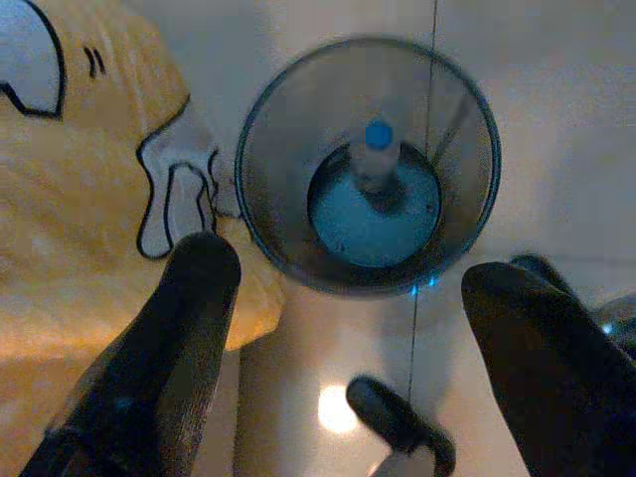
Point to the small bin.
(298, 269)
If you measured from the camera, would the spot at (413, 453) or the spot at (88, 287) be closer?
Pretty sure it's the spot at (88, 287).
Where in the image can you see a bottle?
(377, 160)
